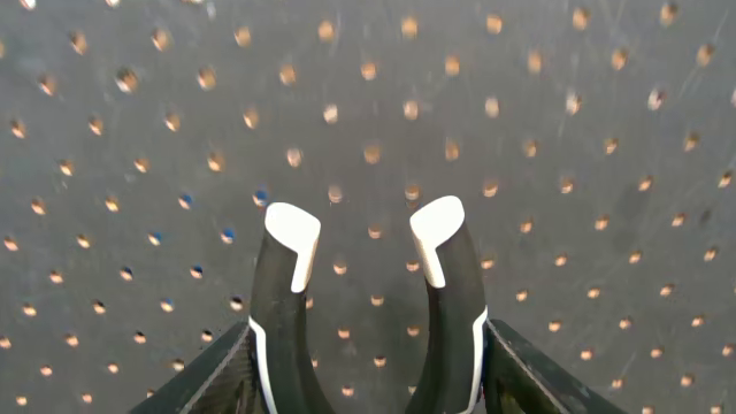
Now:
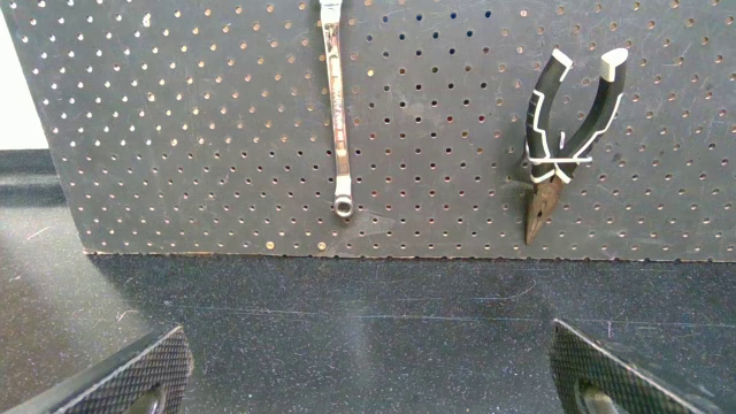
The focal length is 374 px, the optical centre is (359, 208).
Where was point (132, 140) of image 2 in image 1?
out of view
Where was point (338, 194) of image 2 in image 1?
out of view
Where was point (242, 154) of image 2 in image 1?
out of view
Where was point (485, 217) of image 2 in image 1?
out of view
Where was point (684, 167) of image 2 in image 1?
out of view
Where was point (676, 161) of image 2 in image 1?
out of view
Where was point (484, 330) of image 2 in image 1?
out of view
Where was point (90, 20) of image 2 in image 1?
out of view
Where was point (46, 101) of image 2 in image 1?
out of view
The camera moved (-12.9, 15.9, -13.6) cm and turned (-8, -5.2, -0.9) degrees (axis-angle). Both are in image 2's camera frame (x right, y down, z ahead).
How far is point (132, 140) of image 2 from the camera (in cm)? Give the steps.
Match in image 1: out of view, so can't triangulate
Depth by eye ≈ 34.6 cm
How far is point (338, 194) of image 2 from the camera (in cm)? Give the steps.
Match in image 1: out of view, so can't triangulate
Depth by eye ≈ 33.9 cm
